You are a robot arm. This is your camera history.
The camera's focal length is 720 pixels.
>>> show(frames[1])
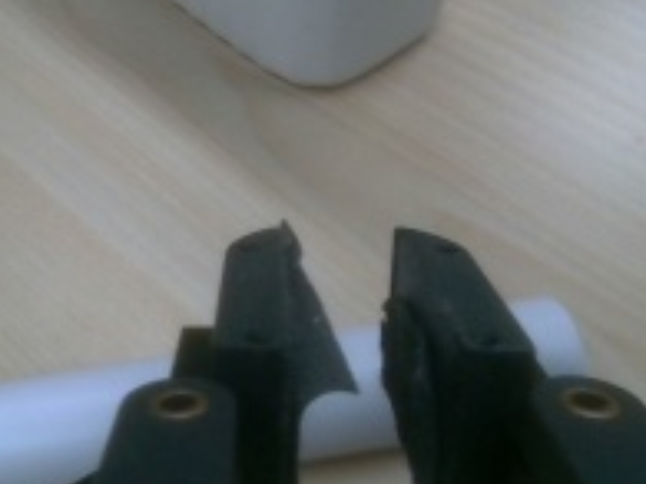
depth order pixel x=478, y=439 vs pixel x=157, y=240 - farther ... Pixel x=157, y=240.
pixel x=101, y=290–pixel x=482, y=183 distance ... 11 cm.
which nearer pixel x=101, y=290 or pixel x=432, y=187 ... Pixel x=101, y=290.
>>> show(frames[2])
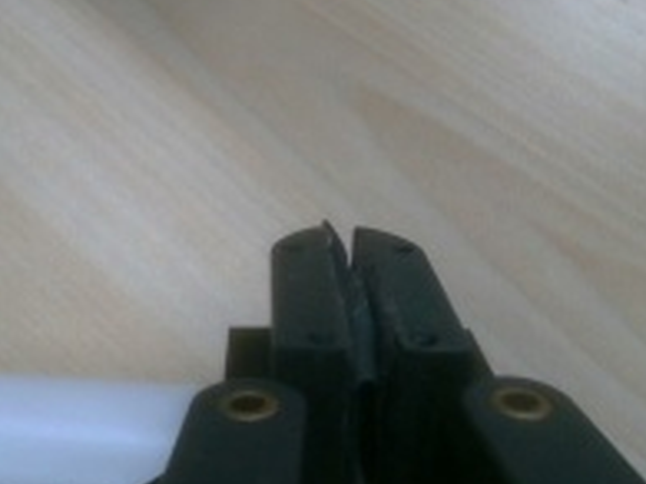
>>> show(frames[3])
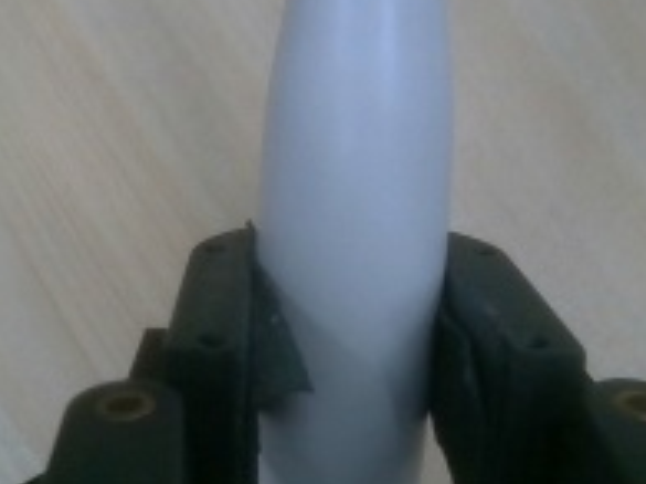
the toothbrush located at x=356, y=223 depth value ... 8 cm.
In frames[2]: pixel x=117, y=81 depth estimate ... 15 cm.
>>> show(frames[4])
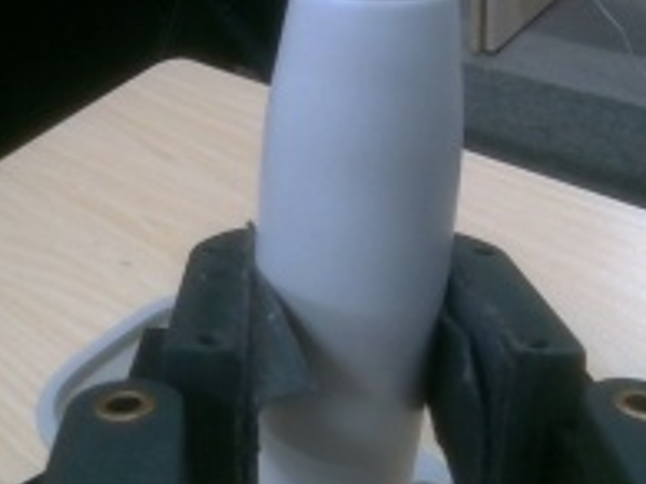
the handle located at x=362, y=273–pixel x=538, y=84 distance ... 169 cm.
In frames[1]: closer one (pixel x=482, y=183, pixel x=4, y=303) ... Pixel x=4, y=303.
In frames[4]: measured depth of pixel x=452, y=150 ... 8 cm.
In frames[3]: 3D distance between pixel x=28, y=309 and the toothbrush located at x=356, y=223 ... 10 cm.
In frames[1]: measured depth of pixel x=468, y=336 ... 8 cm.
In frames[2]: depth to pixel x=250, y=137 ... 15 cm.
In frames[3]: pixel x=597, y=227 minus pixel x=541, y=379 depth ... 9 cm.
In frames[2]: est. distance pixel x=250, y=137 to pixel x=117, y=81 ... 3 cm.
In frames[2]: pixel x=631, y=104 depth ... 16 cm.
